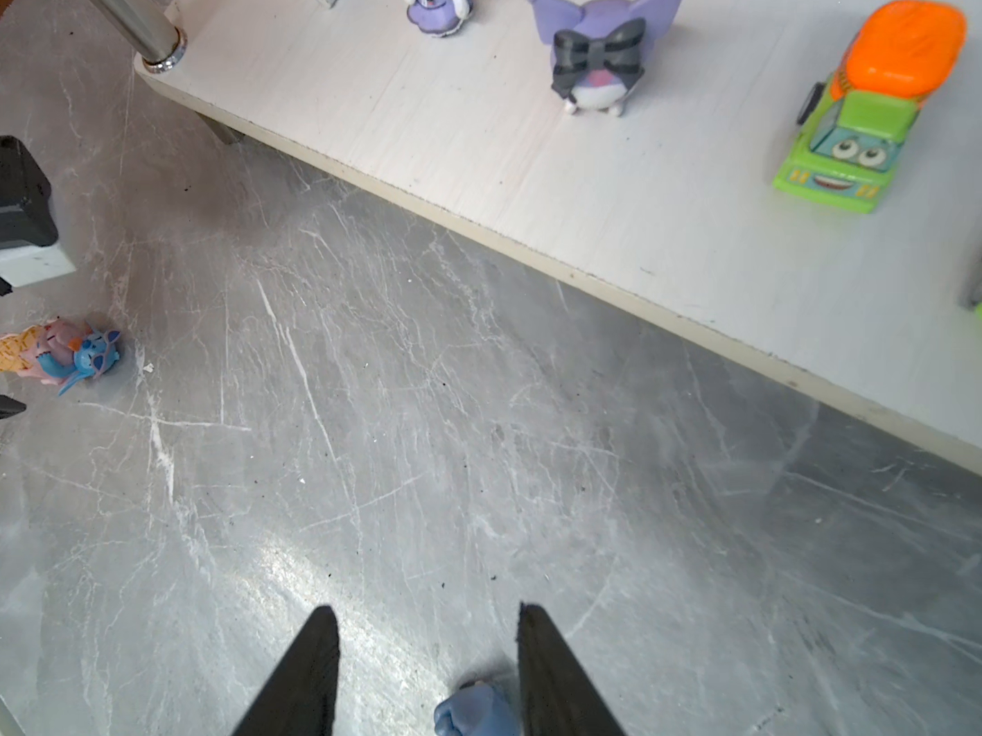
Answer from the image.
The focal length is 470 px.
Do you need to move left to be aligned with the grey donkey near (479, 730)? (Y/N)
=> N
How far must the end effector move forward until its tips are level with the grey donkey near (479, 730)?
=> Looks like 1.7 inches.
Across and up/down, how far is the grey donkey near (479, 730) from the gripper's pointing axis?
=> Go 0.8 inches right and 4.6 inches down.
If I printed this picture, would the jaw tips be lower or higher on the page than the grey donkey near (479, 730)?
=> In the picture, the jaw tips appear higher than the grey donkey near (479, 730).
